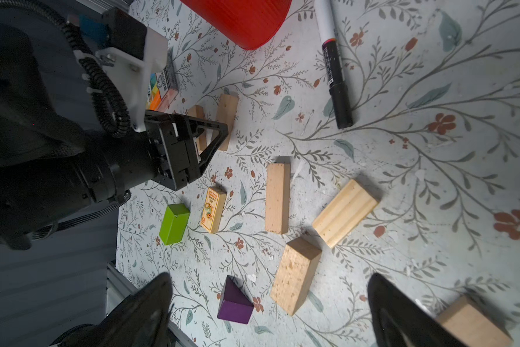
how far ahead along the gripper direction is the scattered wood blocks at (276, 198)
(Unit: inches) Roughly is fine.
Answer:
5
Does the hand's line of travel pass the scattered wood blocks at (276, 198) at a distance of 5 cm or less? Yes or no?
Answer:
yes
